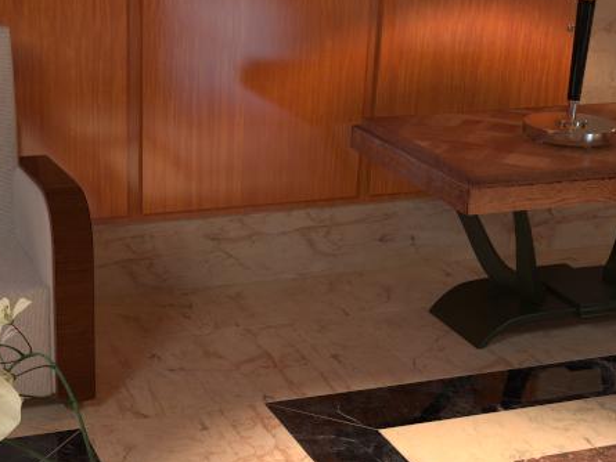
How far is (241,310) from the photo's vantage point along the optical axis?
3920mm

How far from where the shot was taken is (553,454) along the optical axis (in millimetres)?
3131

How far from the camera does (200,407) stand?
10.7ft

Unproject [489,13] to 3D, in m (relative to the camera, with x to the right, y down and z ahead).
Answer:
(0.59, -0.72, 4.16)

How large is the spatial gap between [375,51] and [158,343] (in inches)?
47.6

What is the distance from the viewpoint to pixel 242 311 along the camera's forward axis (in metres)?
3.91

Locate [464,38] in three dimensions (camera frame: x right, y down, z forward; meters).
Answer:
(0.51, -0.63, 4.15)

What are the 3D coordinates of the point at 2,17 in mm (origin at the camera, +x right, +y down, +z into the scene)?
(-882, -617, 3511)

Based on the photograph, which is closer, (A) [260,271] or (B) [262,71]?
(B) [262,71]

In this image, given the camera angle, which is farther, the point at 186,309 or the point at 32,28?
the point at 186,309

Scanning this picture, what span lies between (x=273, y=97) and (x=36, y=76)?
2.51 ft

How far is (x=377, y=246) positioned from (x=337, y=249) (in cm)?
16

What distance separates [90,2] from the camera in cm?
360

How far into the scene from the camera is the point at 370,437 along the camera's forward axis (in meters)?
3.15

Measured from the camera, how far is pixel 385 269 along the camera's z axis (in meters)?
4.35

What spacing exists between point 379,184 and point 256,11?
29.7 inches

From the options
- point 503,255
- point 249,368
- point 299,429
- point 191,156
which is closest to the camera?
point 299,429

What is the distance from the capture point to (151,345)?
362 cm

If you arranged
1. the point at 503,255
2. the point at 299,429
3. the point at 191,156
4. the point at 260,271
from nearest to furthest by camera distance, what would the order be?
the point at 299,429
the point at 191,156
the point at 260,271
the point at 503,255

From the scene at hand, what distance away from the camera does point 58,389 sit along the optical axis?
3.12 metres

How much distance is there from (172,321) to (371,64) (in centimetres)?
107

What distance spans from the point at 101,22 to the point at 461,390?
4.91 feet
